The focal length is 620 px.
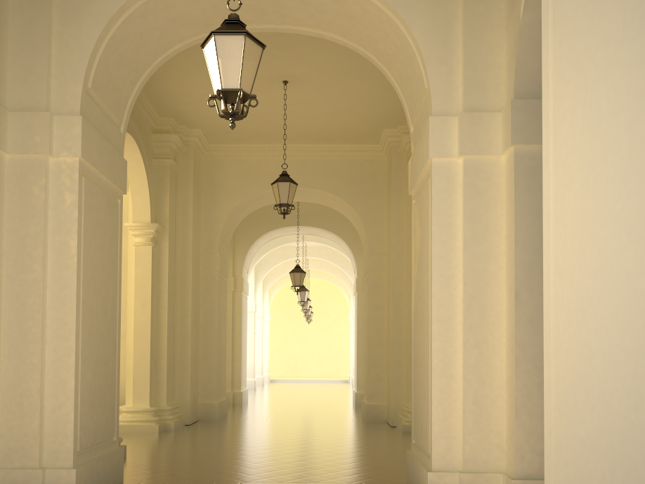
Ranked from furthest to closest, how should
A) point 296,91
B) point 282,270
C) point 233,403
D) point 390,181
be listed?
point 282,270, point 233,403, point 390,181, point 296,91

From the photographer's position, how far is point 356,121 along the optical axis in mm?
13772

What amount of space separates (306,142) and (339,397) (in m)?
11.1

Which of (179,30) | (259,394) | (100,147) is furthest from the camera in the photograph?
(259,394)

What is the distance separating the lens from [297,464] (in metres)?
8.45

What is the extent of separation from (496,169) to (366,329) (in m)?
9.20

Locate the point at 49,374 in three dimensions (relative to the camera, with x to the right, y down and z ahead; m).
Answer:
(-2.76, 1.33, 6.05)

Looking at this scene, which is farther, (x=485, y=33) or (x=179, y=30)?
(x=179, y=30)

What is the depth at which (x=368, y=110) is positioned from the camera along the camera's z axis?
1317 cm

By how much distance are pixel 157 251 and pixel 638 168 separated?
38.7 ft

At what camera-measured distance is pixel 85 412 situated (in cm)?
627

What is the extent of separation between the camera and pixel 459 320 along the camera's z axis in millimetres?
6154

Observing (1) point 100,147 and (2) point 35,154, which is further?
(1) point 100,147

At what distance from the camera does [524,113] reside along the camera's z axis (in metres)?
6.07

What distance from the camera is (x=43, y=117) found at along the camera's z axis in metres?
6.39

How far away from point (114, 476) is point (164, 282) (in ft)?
21.0

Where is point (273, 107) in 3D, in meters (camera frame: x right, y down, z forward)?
(-1.00, -2.68, 13.04)

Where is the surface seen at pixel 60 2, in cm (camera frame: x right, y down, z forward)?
(-271, -244, 675)

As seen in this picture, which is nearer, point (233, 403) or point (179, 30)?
point (179, 30)

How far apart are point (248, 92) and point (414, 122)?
10.8ft

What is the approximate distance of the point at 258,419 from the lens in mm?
14448

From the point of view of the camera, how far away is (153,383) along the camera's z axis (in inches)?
493

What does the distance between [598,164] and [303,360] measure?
39.0 m
